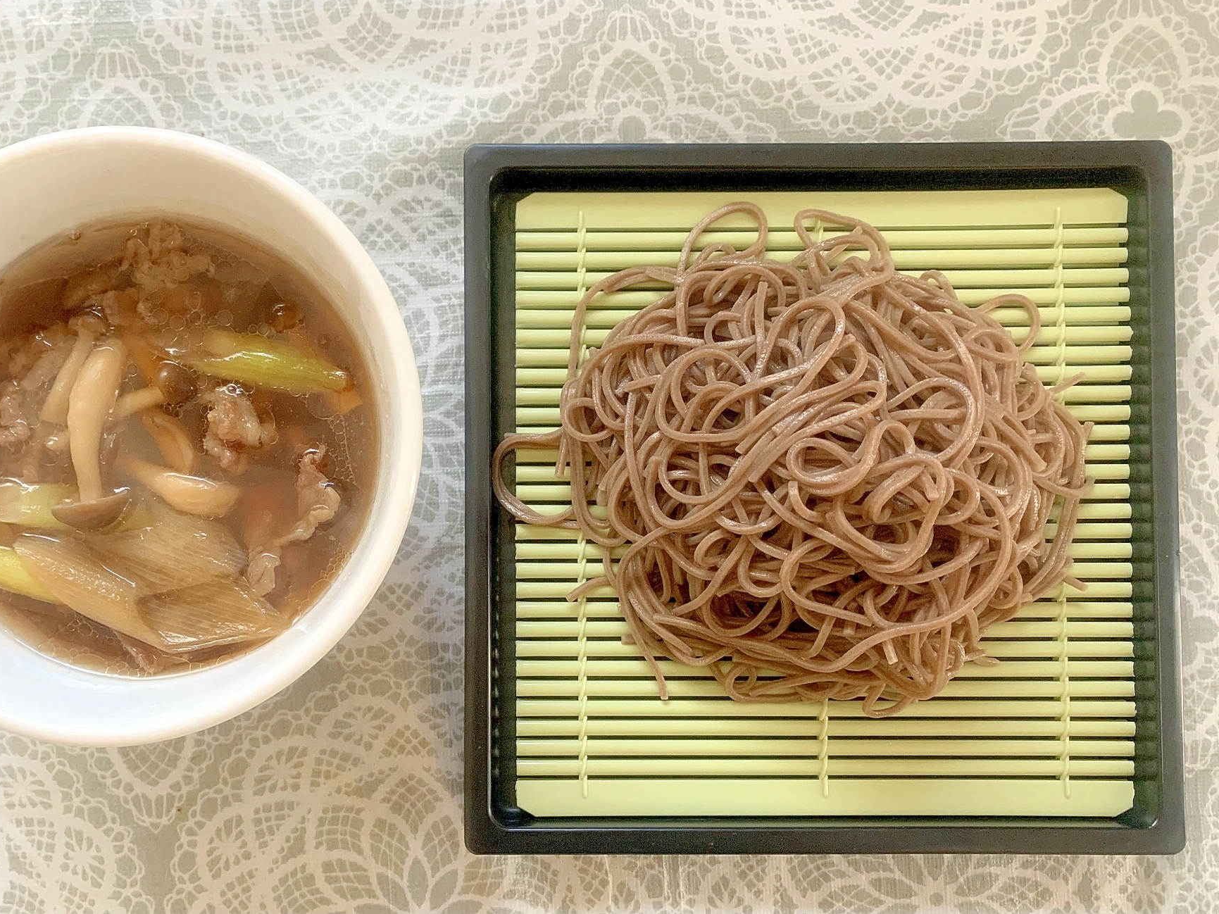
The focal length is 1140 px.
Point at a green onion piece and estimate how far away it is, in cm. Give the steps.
Location: (265, 363)
Edge pixels: (185, 358), (351, 382)
Size in the image = √((351 - 185)² + (382 - 358)²) = 168 px
Physical size ≈ 4.6 cm
Distance = focal length · physical size / size in the image = 1140 · 4.6 / 168 = 31.2 cm
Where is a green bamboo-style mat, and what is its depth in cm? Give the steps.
Location: (833, 746)
Edge pixels: (694, 814), (1019, 193)
Size in the image = √((1019 - 694)² + (814 - 193)²) = 701 px
Physical size ≈ 22.0 cm
Distance = focal length · physical size / size in the image = 1140 · 22.0 / 701 = 35.8 cm
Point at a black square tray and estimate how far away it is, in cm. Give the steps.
Location: (815, 174)
Edge pixels: (465, 332), (1175, 636)
Size in the image = √((1175 - 465)² + (636 - 332)²) = 772 px
Physical size ≈ 23.8 cm
Distance = focal length · physical size / size in the image = 1140 · 23.8 / 772 = 35.1 cm
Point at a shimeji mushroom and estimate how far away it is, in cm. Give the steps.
Location: (91, 435)
Edge pixels: (86, 528), (101, 341)
Size in the image = √((101 - 86)² + (528 - 341)²) = 188 px
Physical size ≈ 5.0 cm
Distance = focal length · physical size / size in the image = 1140 · 5.0 / 188 = 30.3 cm
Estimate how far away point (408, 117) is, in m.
0.382
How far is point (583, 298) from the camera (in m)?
0.357
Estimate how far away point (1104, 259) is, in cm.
36.2
